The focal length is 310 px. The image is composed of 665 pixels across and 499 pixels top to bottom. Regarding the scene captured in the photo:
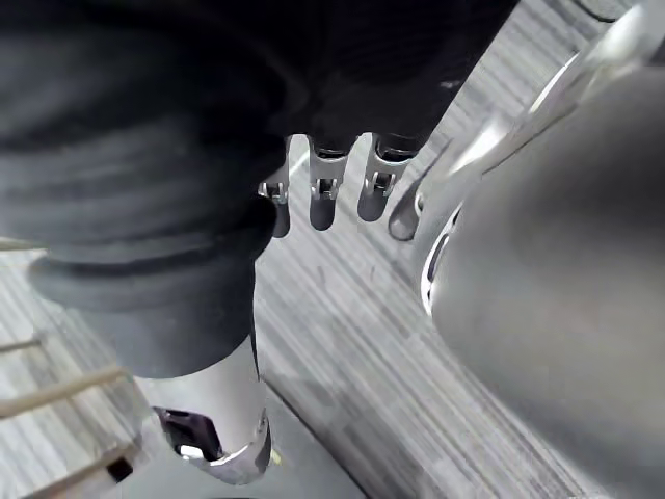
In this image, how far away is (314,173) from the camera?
16.9cm

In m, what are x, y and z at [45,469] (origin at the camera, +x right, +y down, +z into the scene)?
(-0.872, 0.650, 0.973)

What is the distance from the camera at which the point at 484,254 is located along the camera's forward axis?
13.6 centimetres

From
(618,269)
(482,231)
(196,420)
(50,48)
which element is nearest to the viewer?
(50,48)

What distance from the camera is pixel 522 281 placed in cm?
11.8

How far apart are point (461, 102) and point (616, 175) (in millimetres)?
543

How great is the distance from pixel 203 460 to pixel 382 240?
561mm

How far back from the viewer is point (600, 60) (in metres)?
0.175

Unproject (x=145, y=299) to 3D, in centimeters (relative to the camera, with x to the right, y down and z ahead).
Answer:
(-3.0, 0.6, 5.3)

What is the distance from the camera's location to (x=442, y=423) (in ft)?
1.970

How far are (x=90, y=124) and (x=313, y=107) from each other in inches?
2.03

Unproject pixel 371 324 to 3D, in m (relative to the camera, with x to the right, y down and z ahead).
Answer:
(0.096, 0.124, 0.627)

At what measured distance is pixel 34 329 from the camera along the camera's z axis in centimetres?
90.8

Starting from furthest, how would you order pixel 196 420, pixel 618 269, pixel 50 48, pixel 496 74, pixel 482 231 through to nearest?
pixel 496 74, pixel 482 231, pixel 618 269, pixel 196 420, pixel 50 48

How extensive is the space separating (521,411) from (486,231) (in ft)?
0.256

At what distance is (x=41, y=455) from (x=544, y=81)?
1606mm

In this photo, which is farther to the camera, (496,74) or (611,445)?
(496,74)

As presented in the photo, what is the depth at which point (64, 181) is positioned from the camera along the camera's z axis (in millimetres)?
40

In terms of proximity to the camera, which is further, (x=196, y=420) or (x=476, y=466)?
(x=476, y=466)

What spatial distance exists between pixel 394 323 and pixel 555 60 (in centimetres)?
51.7

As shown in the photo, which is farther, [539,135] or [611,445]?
[539,135]

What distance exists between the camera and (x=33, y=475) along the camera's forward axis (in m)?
0.998

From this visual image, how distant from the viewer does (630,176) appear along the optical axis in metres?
0.092
